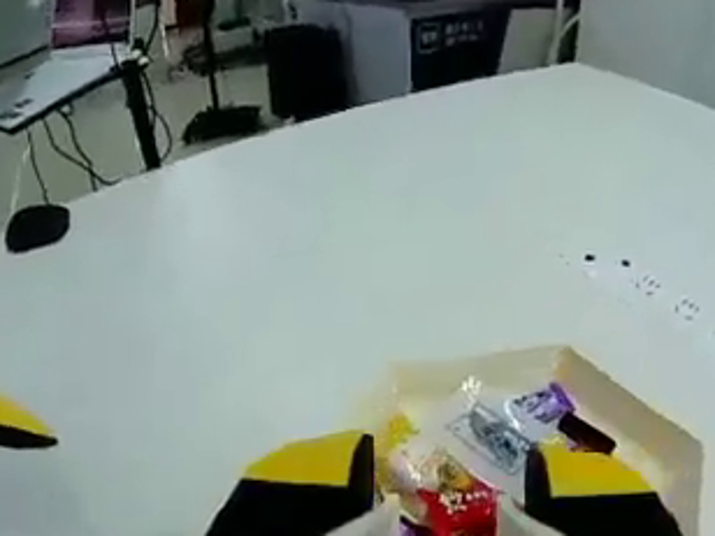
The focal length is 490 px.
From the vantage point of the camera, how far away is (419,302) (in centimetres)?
38.8

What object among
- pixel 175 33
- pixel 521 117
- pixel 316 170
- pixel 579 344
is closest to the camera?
pixel 579 344

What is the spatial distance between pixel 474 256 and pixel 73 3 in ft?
2.889

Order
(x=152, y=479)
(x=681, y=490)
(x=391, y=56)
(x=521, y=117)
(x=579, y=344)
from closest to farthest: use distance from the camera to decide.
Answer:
1. (x=681, y=490)
2. (x=152, y=479)
3. (x=579, y=344)
4. (x=521, y=117)
5. (x=391, y=56)

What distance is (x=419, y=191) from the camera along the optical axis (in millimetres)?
528

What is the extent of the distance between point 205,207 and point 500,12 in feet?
6.980

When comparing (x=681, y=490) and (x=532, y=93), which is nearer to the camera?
(x=681, y=490)

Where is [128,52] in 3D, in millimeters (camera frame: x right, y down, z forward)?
(-378, -326, 665)

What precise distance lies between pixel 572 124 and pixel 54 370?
722mm

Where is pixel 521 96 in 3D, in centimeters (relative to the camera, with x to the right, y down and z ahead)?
(27.7, -29.5, 77.0)

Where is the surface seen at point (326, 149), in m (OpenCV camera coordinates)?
(-0.044, -0.155, 0.635)

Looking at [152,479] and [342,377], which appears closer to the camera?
[152,479]

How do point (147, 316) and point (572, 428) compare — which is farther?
point (147, 316)

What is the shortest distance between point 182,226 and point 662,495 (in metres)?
0.495

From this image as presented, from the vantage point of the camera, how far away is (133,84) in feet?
2.743

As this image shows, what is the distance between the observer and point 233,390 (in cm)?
33.4

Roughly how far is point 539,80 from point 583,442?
79.4 centimetres

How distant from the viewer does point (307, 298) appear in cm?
40.6

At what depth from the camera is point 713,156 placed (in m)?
0.555

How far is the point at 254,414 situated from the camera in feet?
1.037

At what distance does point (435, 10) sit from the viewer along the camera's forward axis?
1.964m

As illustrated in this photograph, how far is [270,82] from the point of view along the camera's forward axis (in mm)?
2727

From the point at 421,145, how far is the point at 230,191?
0.254 m
